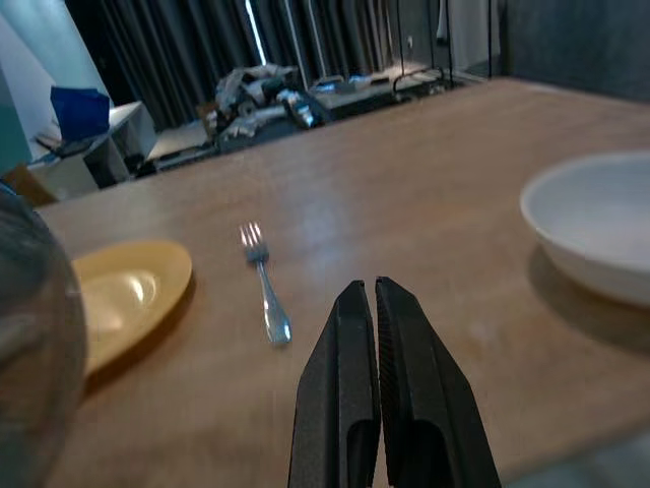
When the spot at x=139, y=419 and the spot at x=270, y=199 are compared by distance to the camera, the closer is the spot at x=139, y=419.
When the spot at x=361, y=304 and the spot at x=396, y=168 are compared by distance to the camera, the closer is the spot at x=361, y=304.
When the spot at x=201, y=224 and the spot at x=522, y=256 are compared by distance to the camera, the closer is the spot at x=522, y=256.
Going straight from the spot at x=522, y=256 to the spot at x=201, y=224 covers 32.4 centimeters.
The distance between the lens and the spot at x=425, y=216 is 35.6 centimeters.
